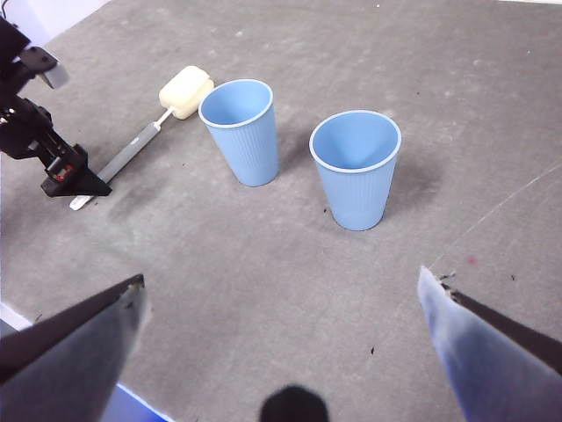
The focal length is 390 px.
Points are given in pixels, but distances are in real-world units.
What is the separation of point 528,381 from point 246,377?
12.89 inches

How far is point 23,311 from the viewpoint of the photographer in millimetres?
434

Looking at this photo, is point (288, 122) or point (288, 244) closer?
point (288, 244)

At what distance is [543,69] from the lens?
528 millimetres

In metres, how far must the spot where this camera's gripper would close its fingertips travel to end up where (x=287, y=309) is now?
0.259

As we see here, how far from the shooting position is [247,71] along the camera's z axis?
652 mm

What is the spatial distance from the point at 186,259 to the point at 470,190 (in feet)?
1.048

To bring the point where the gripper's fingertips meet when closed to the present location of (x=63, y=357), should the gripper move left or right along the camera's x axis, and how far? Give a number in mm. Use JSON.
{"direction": "left", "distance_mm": 40}

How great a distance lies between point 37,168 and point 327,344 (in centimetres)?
50.3

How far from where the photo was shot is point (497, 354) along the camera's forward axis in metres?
0.076

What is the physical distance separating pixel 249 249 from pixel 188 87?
28.0 cm

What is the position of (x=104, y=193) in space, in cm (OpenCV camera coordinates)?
(-23.8, -2.0, 51.4)

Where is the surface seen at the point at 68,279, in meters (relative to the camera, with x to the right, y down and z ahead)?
(-0.249, 0.079, 0.452)

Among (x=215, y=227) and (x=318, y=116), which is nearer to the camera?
(x=215, y=227)

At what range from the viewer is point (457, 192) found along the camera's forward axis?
431 millimetres

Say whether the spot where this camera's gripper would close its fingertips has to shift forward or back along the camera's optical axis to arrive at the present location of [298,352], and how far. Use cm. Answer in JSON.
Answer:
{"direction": "forward", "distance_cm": 22.3}

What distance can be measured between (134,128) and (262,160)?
265 millimetres

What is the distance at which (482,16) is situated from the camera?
63.1 centimetres

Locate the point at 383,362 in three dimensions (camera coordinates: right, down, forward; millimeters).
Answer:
(21, 34, 89)

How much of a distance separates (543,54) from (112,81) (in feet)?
2.238

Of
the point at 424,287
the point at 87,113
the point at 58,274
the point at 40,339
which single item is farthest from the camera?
the point at 87,113

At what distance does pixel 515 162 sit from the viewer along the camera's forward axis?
443 mm

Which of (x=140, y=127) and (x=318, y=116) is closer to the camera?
(x=318, y=116)

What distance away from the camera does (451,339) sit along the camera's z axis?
0.299 feet

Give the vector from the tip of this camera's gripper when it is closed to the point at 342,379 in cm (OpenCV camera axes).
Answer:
(4.7, 11.8, 20.2)

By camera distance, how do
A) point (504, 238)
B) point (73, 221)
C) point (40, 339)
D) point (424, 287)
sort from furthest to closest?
1. point (73, 221)
2. point (504, 238)
3. point (424, 287)
4. point (40, 339)

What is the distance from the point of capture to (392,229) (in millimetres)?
419
